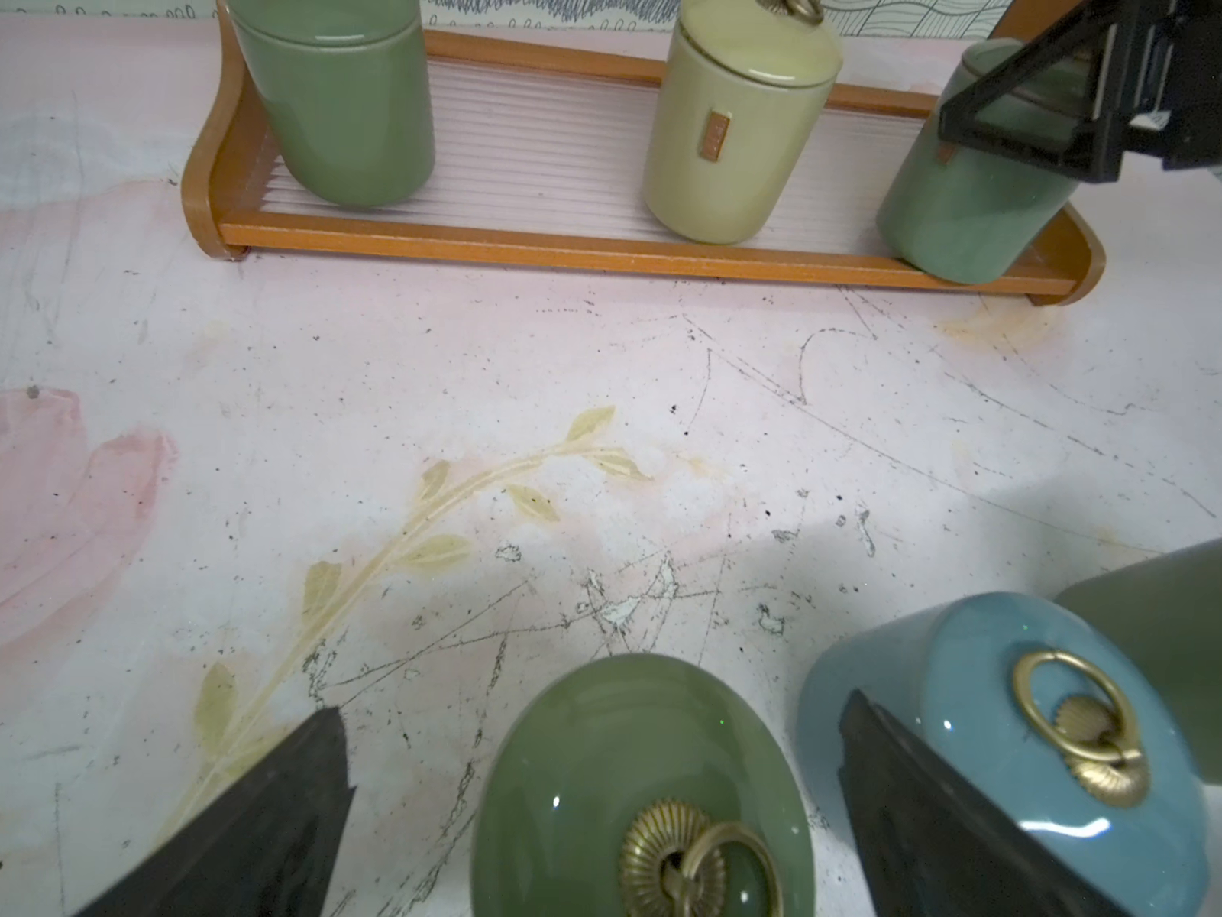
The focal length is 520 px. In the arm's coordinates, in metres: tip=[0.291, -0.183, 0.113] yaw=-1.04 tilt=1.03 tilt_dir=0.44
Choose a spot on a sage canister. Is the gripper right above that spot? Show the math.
Sage canister: at (753, 68)
Going straight down, the gripper lands at: (585, 745)
Gap right in the picture ≈ 0.065 m
Gap up in the picture ≈ 0.234 m
Picture right, in the arm's axes = (cos(yaw), sin(yaw)) = (cos(-1.04), sin(-1.04)) = (0.506, -0.862)
Picture up, in the arm's axes = (-sin(yaw), cos(yaw)) = (0.862, 0.506)
Move = gap right × picture right + gap up × picture up = 0.065 × (0.506, -0.862) + 0.234 × (0.862, 0.506) = (0.235, 0.062) m
Goal = tip + move = (0.291, -0.183) + (0.235, 0.062) = (0.526, -0.121) m
Length of the move = √(0.235² + 0.062²) = 0.243 m
Lined up (within 0.02 m)? 0.243 ≥ 0.02, so no
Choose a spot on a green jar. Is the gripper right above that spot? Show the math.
Green jar: at (335, 55)
Going straight down, the gripper lands at: (585, 745)
Gap right in the picture ≈ -0.103 m
Gap up in the picture ≈ 0.222 m
Picture right, in the arm's axes = (cos(yaw), sin(yaw)) = (cos(-1.04), sin(-1.04)) = (0.506, -0.862)
Picture up, in the arm's axes = (-sin(yaw), cos(yaw)) = (0.862, 0.506)
Move = gap right × picture right + gap up × picture up = -0.103 × (0.506, -0.862) + 0.222 × (0.862, 0.506) = (0.139, 0.201) m
Goal = tip + move = (0.291, -0.183) + (0.139, 0.201) = (0.430, 0.018) m
Length of the move = √(0.139² + 0.201²) = 0.244 m
Lined up (within 0.02 m)? 0.244 ≥ 0.02, so no
